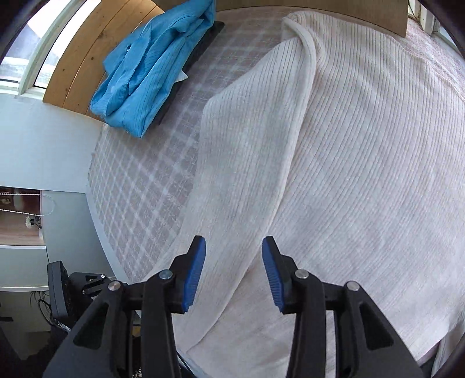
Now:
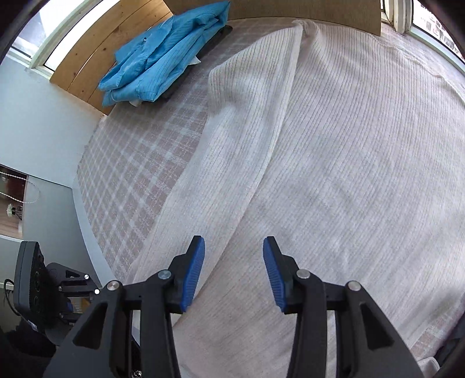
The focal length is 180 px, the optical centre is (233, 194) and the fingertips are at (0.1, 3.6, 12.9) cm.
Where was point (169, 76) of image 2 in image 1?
[154, 103]
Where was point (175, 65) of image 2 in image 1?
[158, 89]
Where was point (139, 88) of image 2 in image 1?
[125, 121]
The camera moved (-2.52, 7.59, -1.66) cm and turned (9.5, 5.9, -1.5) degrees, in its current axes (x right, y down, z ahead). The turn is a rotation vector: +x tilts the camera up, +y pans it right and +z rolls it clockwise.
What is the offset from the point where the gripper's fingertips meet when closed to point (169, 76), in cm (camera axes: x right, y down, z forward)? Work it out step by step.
Same point in image 1: (154, 103)
Lens distortion: too large to triangulate
Depth ≈ 22.1 cm
Right of the camera ≈ -10.0 cm
Down from the camera ≈ -18.2 cm
From the fingertips = (right, down, depth) - fingertips = (-10.0, -18.2, 22.1) - (0.1, 3.6, 12.9) = (-10.1, -21.8, 9.2) cm
Would closing now pinch that exact spot? no
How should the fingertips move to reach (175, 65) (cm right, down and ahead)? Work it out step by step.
Same point in image 1: (158, 89)
Lens distortion: too large to triangulate
Depth ≈ 21.6 cm
Right of the camera ≈ -9.1 cm
Down from the camera ≈ -20.1 cm
From the fingertips = (right, down, depth) - fingertips = (-9.1, -20.1, 21.6) - (0.1, 3.6, 12.9) = (-9.2, -23.7, 8.7) cm
Would closing now pinch that exact spot? no
